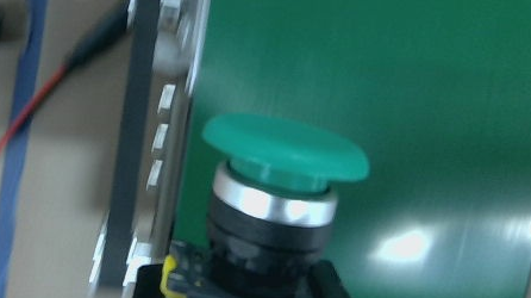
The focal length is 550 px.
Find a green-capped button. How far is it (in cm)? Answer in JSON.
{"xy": [288, 155], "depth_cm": 10.7}
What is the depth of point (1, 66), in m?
0.265
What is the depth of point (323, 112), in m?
0.193
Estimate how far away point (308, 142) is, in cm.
11.3
